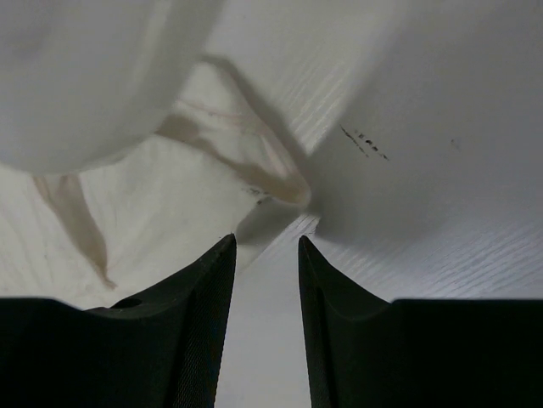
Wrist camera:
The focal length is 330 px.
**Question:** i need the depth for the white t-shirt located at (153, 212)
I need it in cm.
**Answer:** Somewhere near 19.0 cm.

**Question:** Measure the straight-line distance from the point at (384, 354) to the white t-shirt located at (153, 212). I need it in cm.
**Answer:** Straight line: 17.1 cm.

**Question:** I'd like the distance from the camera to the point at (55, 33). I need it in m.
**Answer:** Its depth is about 0.177 m.

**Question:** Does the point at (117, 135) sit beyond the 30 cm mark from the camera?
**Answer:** Nope.

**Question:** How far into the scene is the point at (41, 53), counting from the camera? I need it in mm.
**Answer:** That's 187 mm.

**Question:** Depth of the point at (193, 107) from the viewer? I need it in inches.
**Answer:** The depth is 6.2 in.

